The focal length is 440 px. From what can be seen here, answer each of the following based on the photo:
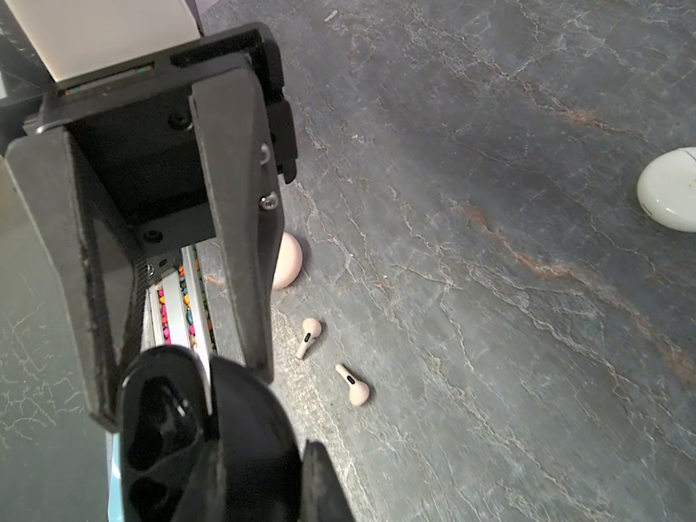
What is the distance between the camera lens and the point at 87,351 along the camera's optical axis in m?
0.10

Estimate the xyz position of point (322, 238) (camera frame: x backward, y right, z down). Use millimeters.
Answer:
(-392, -25, -20)

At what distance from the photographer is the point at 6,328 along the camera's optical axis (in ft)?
1.62

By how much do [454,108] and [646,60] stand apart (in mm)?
127

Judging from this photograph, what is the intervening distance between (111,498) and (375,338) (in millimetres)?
276

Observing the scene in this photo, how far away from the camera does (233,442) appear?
0.09 m

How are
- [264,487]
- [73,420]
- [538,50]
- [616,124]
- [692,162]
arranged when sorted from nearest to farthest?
[264,487] < [692,162] < [616,124] < [538,50] < [73,420]

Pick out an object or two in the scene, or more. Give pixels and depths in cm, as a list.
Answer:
- open black case (162,437): 9.3 cm

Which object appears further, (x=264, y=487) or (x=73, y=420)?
(x=73, y=420)

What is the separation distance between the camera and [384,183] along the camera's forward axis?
390mm

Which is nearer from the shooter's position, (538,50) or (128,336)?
(128,336)

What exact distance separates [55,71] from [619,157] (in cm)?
35.1

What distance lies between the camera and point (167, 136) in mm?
122

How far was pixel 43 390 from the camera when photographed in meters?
0.44

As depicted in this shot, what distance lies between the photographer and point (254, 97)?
0.12 m

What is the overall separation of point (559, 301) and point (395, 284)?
0.347ft

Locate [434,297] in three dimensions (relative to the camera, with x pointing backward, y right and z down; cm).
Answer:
(-34.8, 5.9, 2.4)

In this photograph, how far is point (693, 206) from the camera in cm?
30.2
